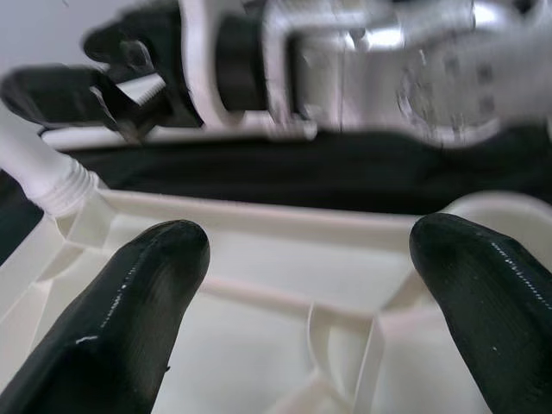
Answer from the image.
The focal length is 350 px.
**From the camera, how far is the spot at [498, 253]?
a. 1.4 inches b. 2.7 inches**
b

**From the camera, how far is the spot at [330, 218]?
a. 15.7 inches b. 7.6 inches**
b

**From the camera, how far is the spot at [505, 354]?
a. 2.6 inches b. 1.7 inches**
a

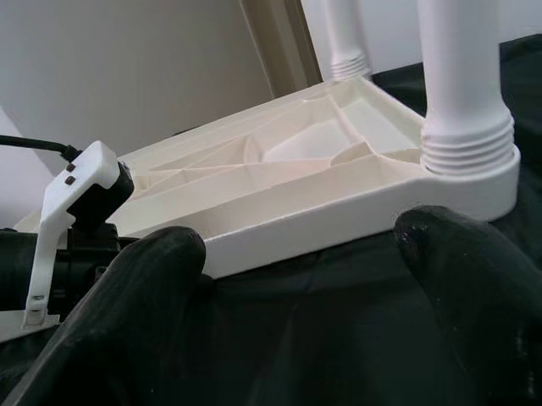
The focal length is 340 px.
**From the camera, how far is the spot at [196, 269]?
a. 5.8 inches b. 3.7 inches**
b

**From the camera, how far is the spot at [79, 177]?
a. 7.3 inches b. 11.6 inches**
a

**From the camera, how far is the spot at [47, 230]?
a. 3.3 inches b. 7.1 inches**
b

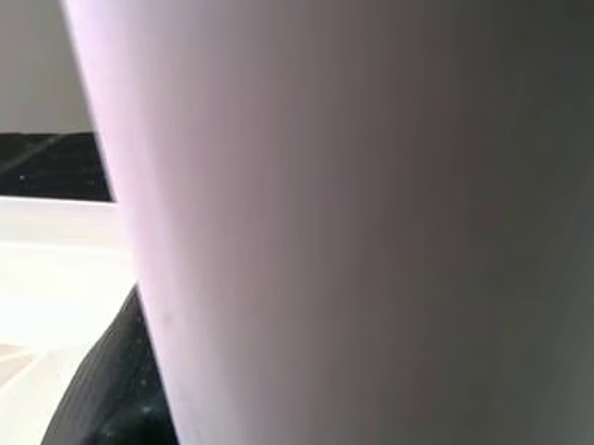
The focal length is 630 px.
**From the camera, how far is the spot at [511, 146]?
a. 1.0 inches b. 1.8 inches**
b

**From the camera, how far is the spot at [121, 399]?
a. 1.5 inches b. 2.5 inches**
b

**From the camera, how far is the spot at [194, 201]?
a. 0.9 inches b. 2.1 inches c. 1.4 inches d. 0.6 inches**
b

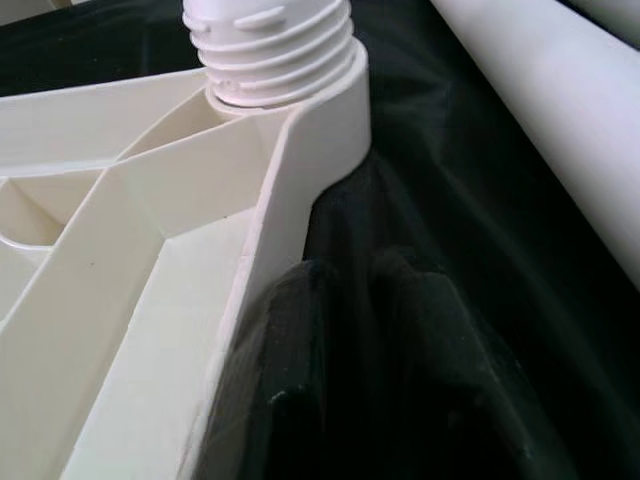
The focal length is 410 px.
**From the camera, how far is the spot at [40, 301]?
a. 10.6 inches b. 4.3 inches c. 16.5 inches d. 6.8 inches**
b

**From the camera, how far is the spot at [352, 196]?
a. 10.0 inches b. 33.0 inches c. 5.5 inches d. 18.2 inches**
c

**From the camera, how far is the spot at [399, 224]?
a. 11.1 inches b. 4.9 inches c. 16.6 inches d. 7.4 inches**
b

